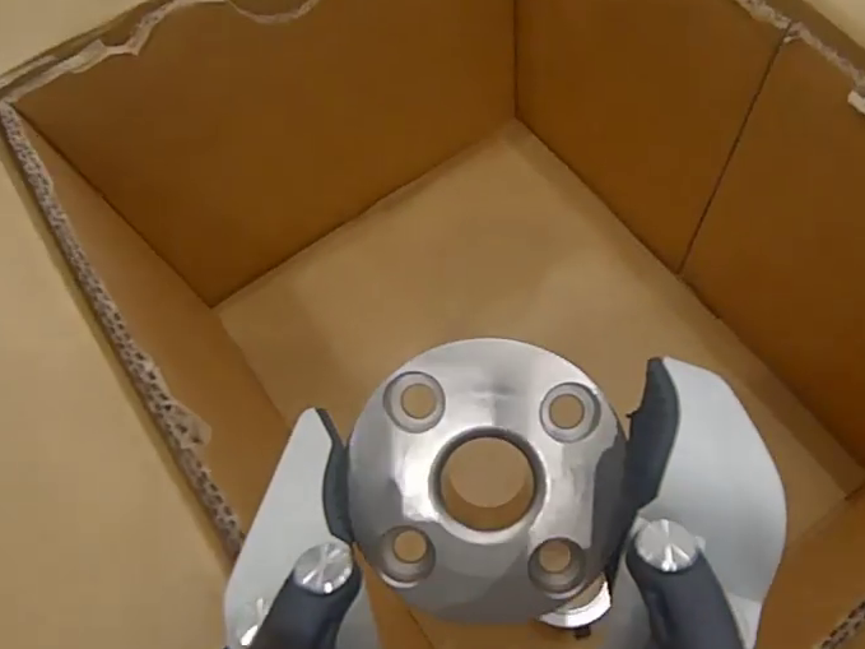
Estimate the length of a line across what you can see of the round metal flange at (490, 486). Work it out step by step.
Physical span ≈ 5.5 cm
Endpoints: (490, 338), (490, 624)
Apparent span = 624 − 338 = 286 px
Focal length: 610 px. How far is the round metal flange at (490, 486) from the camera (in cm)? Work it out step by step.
Distance = focal length × physical span / apparent span = 610 × 5.5 / 286 = 11.7 cm
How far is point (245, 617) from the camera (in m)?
0.086
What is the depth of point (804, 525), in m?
0.286
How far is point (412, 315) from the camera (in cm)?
33.1
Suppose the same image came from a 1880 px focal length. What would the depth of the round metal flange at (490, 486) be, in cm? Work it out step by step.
Distance = focal length × physical span / apparent span = 1880 × 5.5 / 286 = 36.2 cm
